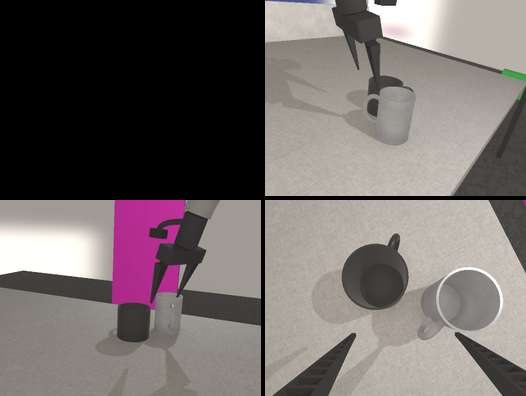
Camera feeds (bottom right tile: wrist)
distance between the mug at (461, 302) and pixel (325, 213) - 324 mm.
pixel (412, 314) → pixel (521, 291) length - 215 mm.
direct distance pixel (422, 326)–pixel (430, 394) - 136 mm.
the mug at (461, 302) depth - 260 mm.
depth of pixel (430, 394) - 258 mm.
